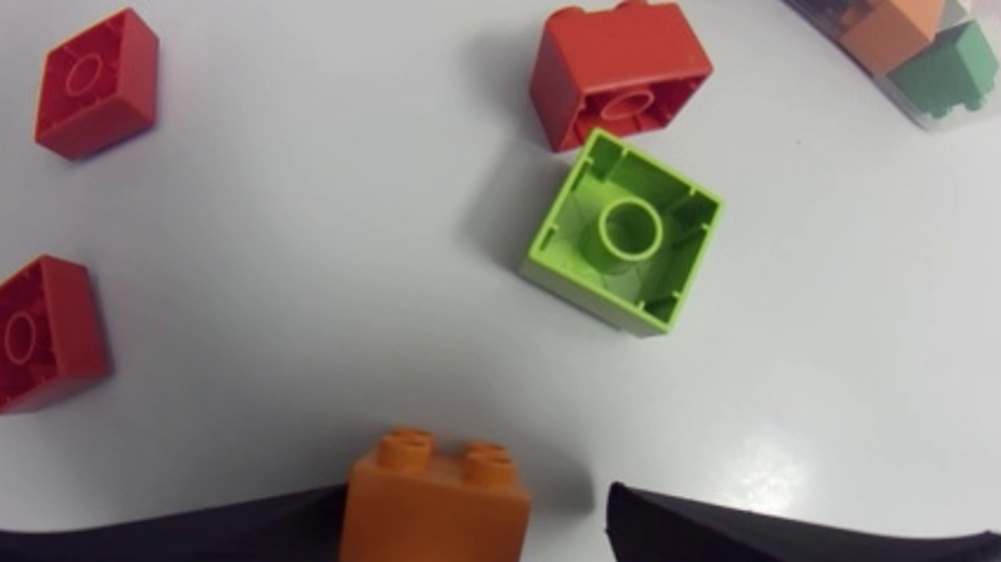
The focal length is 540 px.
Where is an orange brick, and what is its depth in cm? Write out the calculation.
Pixel: (440, 506)
Opposite edges: (349, 493), (524, 525)
Span in pixels = sqrt((524 - 349)**2 + (525 - 493)**2) = 178 px
Physical span ~ 3.1 cm
Depth = focal length * physical span / span in pixels = 540 * 3.1 / 178 = 9.4 cm
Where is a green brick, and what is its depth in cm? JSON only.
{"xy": [633, 276], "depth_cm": 11.3}
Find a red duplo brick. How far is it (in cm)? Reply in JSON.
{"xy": [621, 69], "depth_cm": 9.1}
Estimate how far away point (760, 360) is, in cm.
12.3
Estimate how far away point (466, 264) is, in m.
0.120
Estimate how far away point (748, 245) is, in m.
0.123
